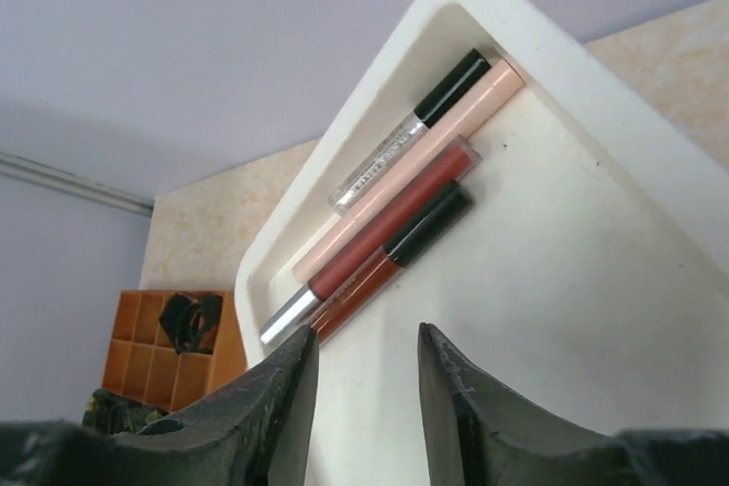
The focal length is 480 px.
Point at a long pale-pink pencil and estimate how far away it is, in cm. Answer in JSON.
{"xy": [498, 85], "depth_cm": 17.8}
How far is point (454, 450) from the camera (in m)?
0.08
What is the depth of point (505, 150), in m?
0.18
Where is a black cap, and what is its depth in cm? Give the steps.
Pixel: (453, 87)
Endpoints: (421, 119), (483, 57)
Size in pixels = √((483 − 421)² + (119 − 57)²) = 88 px
True size ≈ 3.3 cm
Distance = focal length × true size ÷ size in pixels = 480 × 3.3 ÷ 88 = 18.0 cm
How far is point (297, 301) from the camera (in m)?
0.22
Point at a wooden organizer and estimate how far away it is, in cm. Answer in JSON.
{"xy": [165, 379], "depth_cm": 72.7}
